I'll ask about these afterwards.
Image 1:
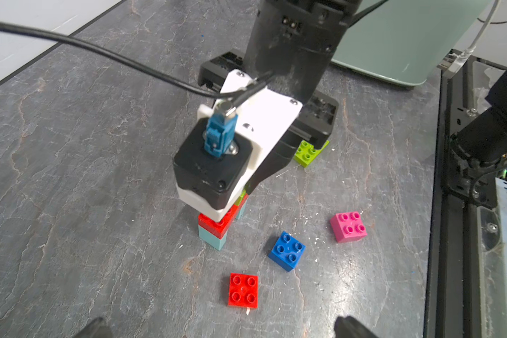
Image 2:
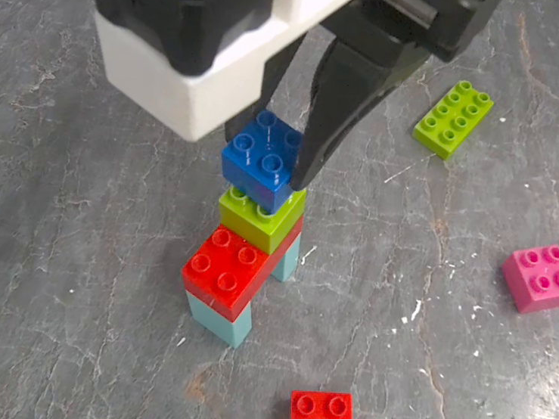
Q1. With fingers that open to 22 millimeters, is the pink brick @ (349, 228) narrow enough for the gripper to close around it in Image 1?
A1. No

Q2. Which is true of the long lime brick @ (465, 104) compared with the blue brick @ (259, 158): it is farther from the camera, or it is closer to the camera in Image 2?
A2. Farther

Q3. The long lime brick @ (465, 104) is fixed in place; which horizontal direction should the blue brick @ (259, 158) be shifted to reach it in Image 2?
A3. Right

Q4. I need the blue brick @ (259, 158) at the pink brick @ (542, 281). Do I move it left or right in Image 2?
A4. Right

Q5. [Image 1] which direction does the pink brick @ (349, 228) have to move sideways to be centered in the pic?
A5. Left

